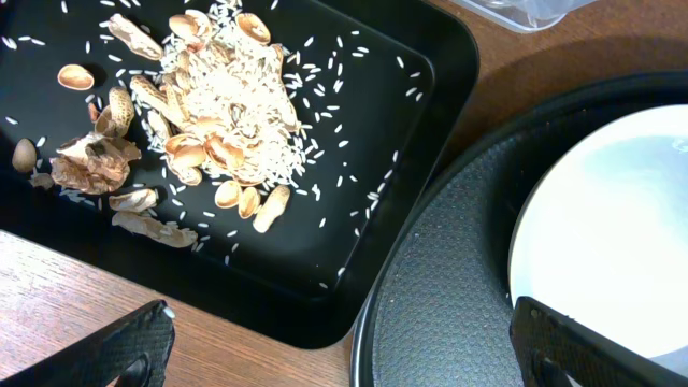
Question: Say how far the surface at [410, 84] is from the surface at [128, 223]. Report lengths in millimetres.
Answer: 188 millimetres

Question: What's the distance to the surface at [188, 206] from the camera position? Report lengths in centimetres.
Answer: 21.3 centimetres

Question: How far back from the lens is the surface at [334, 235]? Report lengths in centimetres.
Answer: 22.0 centimetres

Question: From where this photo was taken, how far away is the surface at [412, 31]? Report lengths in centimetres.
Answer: 19.0 centimetres

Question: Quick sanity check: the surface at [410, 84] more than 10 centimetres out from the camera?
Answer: yes

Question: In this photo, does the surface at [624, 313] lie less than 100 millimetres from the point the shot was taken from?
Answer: no

